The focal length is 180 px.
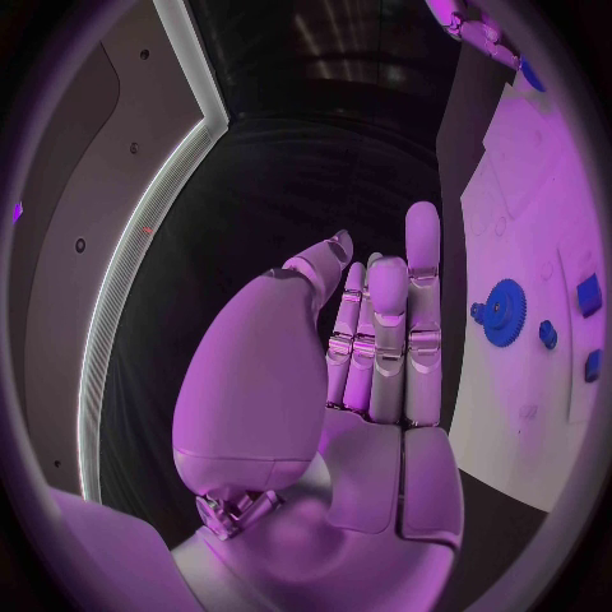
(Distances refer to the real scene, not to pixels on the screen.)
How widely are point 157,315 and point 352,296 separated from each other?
1.044 meters

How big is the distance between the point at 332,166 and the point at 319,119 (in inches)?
16.84

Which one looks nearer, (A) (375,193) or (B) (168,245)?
(A) (375,193)

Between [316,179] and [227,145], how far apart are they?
87.2 centimetres

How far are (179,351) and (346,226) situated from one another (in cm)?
81.8

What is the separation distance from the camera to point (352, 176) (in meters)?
0.647

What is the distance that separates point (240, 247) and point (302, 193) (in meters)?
0.322

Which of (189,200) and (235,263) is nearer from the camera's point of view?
(235,263)

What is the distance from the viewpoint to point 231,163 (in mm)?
894

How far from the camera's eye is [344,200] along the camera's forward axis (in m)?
0.620

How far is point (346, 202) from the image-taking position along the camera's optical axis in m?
0.618

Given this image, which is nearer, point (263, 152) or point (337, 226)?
point (337, 226)

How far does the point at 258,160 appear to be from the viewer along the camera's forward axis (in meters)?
0.826

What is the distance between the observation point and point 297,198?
67.6 cm

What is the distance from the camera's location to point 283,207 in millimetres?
681

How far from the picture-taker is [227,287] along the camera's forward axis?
0.652m

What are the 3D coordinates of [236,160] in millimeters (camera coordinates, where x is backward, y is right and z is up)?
(-891, -456, 741)

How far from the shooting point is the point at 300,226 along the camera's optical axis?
0.635 m

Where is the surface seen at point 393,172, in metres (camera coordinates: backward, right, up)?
(-0.618, 0.364, 0.466)

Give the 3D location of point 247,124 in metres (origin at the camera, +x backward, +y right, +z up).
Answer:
(-1.014, -0.472, 1.133)

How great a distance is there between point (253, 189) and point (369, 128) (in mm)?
688
